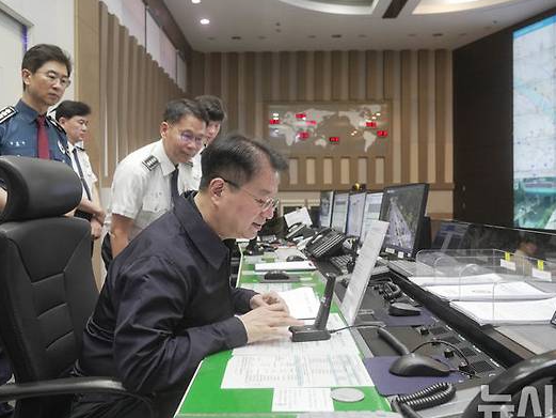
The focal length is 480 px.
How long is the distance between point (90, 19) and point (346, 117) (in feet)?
14.7

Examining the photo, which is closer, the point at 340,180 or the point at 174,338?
the point at 174,338

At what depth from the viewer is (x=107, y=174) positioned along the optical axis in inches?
159

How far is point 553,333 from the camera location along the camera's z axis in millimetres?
983

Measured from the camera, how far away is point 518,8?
18.4 ft

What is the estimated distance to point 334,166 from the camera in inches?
293

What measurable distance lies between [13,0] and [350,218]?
241 cm

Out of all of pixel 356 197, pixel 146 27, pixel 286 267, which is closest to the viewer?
pixel 286 267

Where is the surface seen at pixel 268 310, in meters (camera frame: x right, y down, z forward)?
(-0.02, 0.25, 1.16)

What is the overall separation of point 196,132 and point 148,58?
3.29 meters

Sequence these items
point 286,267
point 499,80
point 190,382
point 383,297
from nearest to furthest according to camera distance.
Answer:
point 190,382 → point 383,297 → point 286,267 → point 499,80

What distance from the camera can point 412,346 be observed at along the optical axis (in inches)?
44.6

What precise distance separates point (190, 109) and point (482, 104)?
5.58m

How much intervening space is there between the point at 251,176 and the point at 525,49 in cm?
606

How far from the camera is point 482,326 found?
3.51 ft

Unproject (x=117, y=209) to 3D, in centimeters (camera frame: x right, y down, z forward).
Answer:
(-78, 0, 236)

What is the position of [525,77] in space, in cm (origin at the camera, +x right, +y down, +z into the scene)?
(311, -165, 586)

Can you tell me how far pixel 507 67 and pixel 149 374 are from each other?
6599 mm

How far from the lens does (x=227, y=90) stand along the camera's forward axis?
7476mm

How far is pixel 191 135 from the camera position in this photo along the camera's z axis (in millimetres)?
2368

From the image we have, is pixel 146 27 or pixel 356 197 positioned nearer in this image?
pixel 356 197

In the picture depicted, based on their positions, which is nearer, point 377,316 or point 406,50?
point 377,316

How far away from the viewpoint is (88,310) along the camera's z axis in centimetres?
137
